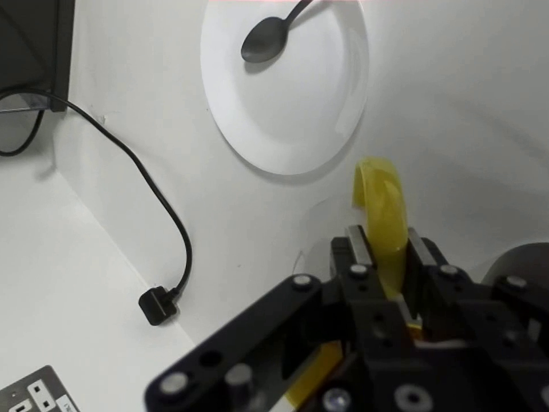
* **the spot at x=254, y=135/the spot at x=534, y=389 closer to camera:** the spot at x=534, y=389
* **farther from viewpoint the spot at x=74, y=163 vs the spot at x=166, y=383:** the spot at x=74, y=163
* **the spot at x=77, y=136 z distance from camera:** 64.4 centimeters
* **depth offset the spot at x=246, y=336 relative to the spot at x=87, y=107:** -49.7 centimeters
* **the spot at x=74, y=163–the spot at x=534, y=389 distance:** 73.0 centimeters
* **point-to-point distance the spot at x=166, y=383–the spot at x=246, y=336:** 2.1 centimeters
